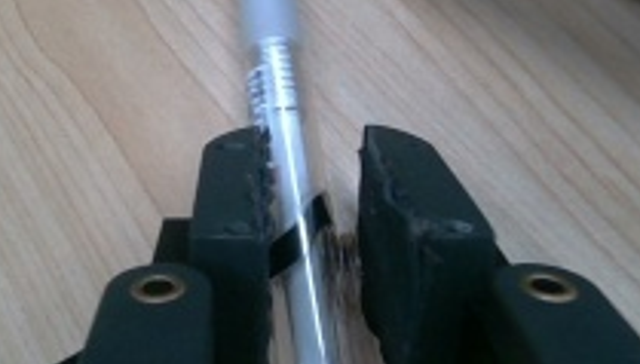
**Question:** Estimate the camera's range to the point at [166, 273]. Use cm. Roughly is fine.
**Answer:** 7

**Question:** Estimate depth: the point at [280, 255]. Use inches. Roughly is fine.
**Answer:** 4

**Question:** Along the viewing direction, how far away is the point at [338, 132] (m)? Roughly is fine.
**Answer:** 0.12

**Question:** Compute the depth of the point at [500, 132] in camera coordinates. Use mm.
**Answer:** 123

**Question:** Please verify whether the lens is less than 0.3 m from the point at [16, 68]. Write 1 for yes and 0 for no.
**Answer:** 1

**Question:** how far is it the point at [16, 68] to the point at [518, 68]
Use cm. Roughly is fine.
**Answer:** 10

